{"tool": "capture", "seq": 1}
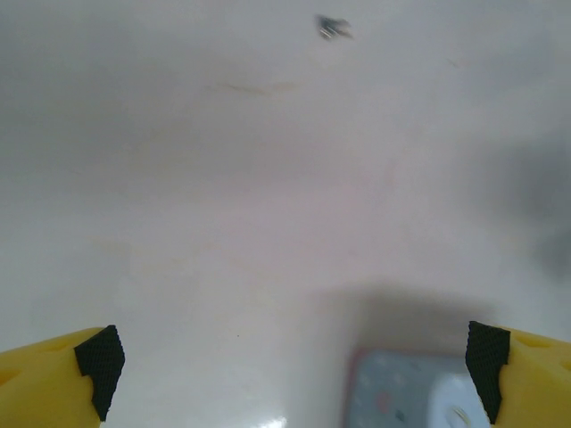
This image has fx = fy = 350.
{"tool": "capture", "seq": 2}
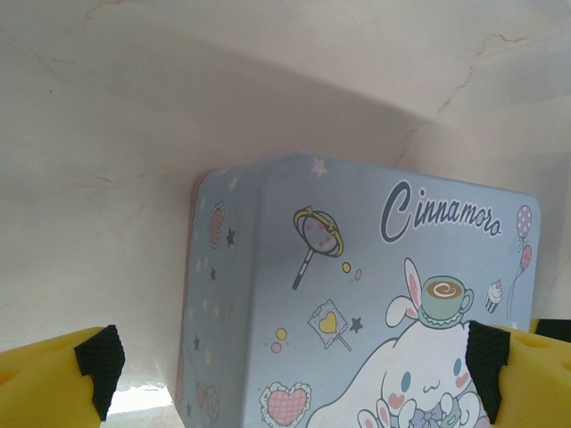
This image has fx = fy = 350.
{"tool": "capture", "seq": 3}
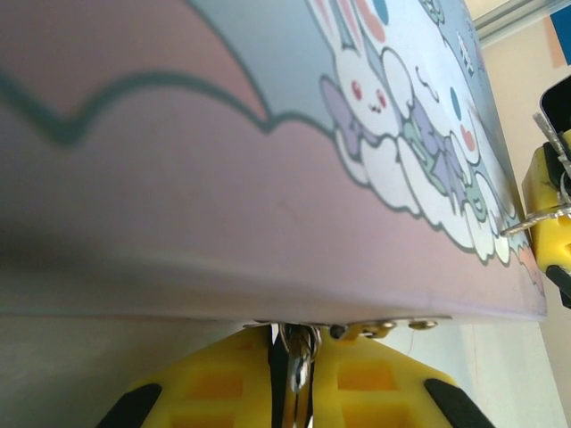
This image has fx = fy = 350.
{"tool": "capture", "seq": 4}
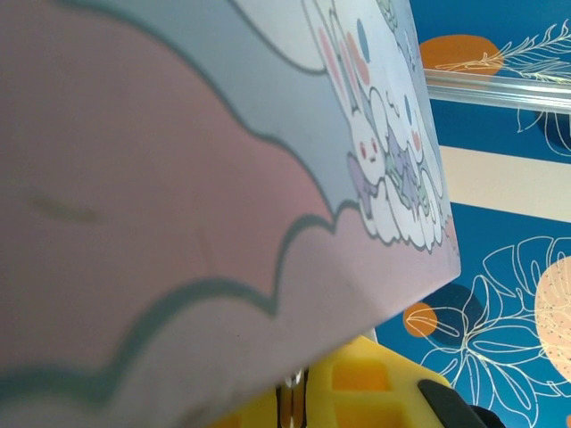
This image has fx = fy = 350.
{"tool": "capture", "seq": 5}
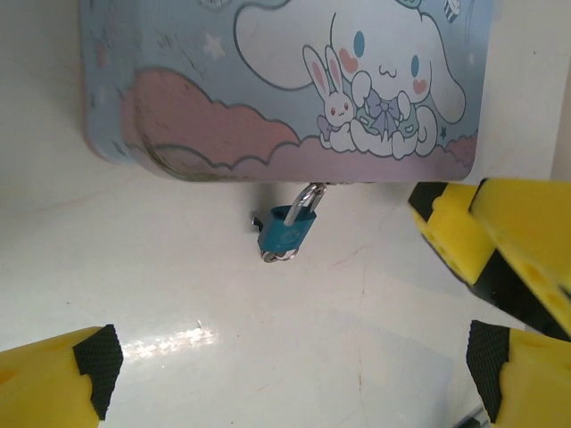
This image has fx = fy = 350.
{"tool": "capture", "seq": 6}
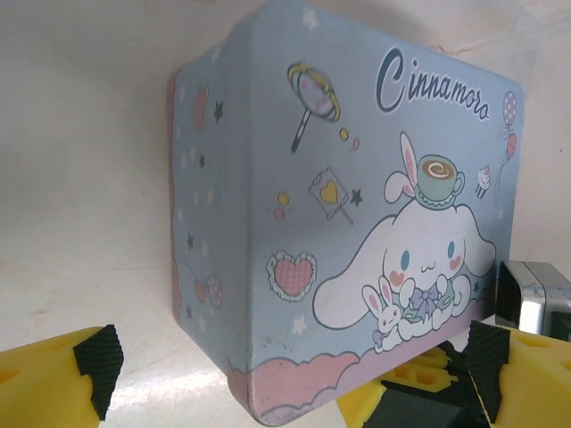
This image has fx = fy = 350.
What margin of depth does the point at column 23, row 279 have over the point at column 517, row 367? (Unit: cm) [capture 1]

Roughly 9.8 cm farther from the camera.

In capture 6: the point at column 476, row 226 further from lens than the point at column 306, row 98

Yes

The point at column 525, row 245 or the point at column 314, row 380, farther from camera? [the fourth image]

Probably the point at column 525, row 245.

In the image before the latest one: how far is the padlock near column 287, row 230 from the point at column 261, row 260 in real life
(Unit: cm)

Straight line: 3.2 cm.

